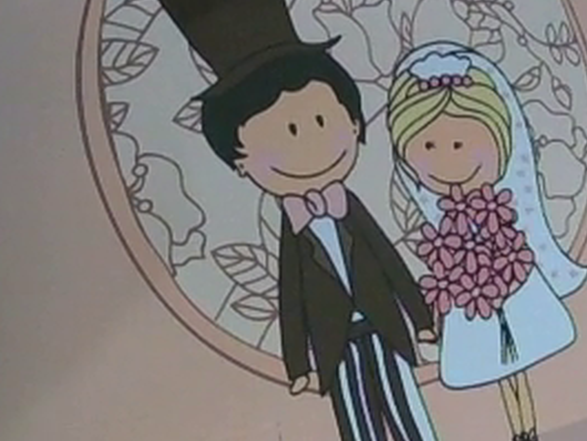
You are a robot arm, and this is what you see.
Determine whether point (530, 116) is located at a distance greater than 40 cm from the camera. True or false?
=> False
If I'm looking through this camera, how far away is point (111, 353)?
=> 14.6 cm
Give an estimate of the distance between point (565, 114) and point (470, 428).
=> 7.2 cm
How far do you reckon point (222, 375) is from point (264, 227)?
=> 2.7 cm
